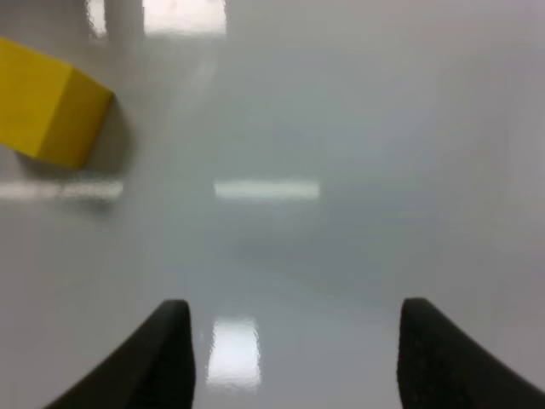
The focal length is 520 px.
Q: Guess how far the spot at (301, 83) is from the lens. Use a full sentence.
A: The distance from the camera to the spot at (301, 83) comes out to 25.7 cm.
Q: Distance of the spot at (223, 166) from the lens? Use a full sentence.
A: In this image, the depth of the spot at (223, 166) is roughly 25.6 cm.
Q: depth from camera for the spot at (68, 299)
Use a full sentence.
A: From the viewpoint of this photo, the spot at (68, 299) is 24.7 cm away.
